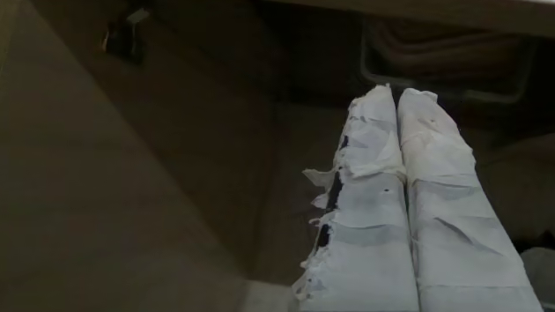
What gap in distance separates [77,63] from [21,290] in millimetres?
149

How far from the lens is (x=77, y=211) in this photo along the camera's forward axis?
0.431 m

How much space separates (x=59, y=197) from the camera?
406mm

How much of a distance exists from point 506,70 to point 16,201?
0.690 m

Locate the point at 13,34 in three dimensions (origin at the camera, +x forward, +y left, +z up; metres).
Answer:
(0.322, 0.139, 0.065)

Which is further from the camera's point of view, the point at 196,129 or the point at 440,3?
the point at 196,129

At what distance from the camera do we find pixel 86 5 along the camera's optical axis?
0.378 m

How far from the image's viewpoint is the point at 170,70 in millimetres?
531

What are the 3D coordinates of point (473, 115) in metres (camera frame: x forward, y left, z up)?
(1.014, -0.359, 0.075)

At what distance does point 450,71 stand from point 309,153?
41.2 centimetres

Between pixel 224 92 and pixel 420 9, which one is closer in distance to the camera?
pixel 420 9

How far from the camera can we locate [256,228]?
1089 mm

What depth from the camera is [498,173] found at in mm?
1102

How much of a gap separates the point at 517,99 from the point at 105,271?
0.631 meters

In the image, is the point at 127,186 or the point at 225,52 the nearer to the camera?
the point at 127,186

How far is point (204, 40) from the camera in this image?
604mm

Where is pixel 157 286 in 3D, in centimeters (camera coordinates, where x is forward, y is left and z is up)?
(63.6, 12.6, -14.0)

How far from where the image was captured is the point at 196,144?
2.129 ft

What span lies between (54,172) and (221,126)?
13.45 inches

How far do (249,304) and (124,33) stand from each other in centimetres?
83.8

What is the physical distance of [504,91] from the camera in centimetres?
83.2

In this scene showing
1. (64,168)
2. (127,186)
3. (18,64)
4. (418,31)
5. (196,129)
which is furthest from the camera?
(418,31)

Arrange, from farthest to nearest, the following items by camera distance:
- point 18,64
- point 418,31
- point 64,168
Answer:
point 418,31 > point 64,168 > point 18,64
